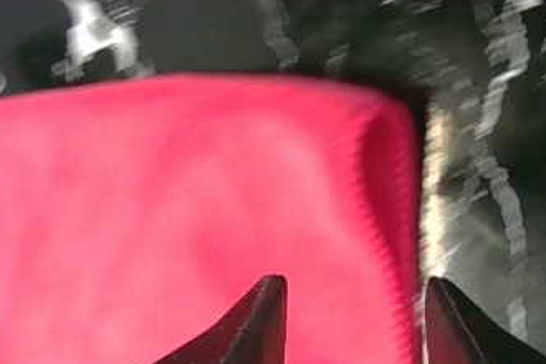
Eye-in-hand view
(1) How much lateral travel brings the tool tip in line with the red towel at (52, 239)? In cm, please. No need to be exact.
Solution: left by 12 cm
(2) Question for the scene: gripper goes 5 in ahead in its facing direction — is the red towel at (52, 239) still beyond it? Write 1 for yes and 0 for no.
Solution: 0
